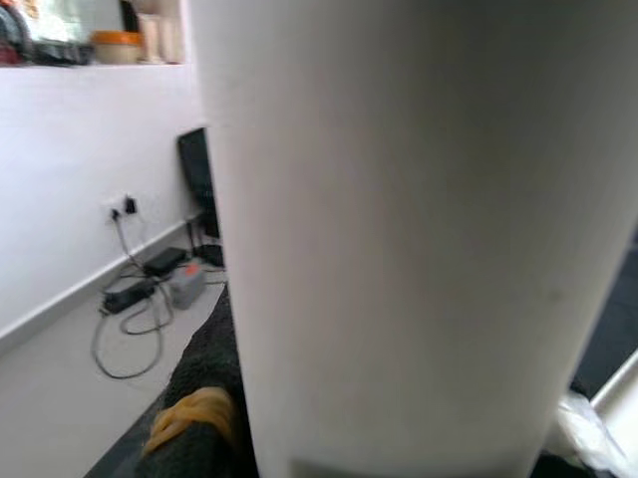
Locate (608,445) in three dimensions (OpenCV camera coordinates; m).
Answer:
(0.043, 0.032, 0.061)

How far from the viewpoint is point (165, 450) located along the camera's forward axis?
61 millimetres

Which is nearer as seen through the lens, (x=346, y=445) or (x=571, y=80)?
(x=571, y=80)

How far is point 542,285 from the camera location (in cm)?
5.0

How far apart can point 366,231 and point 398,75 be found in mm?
18

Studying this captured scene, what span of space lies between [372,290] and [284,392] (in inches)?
0.92

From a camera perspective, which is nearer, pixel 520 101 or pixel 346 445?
pixel 520 101

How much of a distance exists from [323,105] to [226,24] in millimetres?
15

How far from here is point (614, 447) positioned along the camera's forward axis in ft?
0.20

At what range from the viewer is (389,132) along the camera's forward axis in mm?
44

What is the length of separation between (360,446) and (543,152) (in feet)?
0.16

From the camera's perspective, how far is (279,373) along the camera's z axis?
0.199 feet

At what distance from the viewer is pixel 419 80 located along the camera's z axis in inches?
1.63

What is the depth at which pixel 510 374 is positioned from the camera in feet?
0.18

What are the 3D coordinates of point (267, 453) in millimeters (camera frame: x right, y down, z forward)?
(-9, 37, 67)

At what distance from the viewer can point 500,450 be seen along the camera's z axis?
0.204 feet

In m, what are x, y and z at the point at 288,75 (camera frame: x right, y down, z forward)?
(-0.004, -0.018, 0.045)

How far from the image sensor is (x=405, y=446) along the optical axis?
0.06m

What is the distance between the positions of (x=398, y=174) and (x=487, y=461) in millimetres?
49
